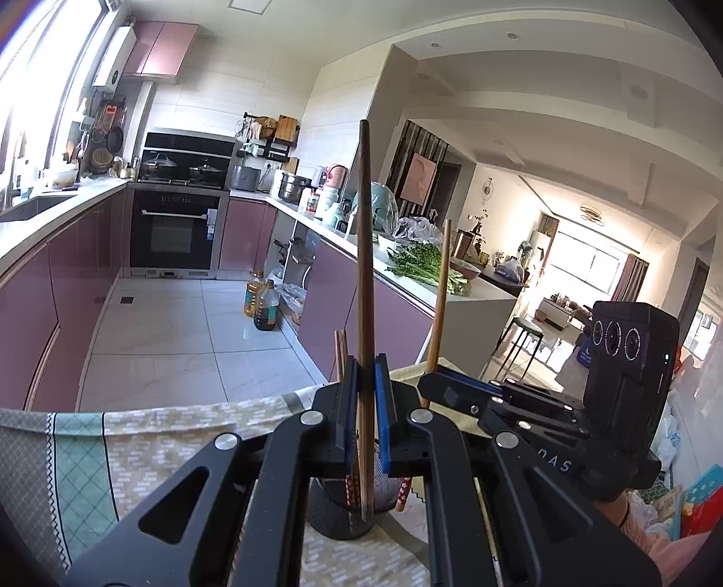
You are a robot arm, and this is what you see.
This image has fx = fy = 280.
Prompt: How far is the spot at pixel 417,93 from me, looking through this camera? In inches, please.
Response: It's roughly 98.5 in from the lens.

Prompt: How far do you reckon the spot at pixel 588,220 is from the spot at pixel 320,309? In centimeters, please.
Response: I get 628.0 cm.

